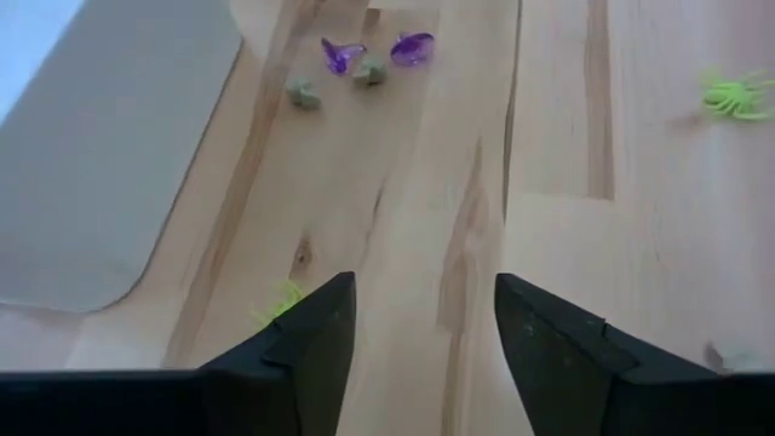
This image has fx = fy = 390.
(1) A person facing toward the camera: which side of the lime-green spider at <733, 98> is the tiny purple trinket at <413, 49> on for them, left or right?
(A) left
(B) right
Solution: (B)
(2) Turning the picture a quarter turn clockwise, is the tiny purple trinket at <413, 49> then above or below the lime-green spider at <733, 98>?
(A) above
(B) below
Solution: (A)
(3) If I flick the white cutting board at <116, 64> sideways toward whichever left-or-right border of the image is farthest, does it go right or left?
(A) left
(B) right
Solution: (B)
